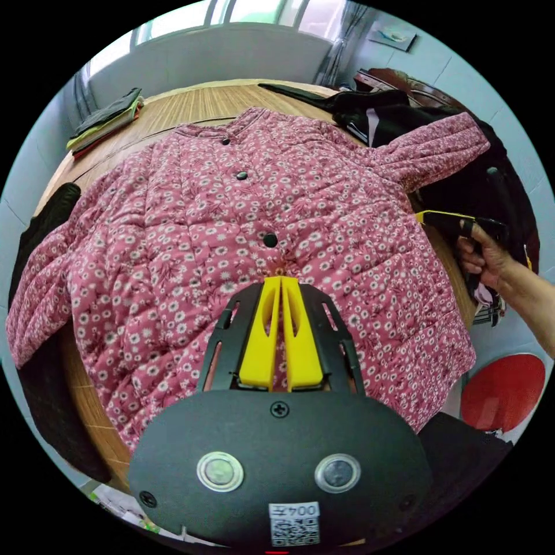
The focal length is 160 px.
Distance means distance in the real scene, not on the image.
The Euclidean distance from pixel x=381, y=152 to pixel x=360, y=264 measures 0.288 metres.
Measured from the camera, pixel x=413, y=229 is 0.201 metres away.
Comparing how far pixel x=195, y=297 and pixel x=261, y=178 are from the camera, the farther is pixel x=261, y=178.
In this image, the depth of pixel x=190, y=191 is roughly 0.153 metres.
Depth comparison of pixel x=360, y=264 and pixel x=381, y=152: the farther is pixel x=381, y=152.
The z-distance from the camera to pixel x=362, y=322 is 0.144 metres.
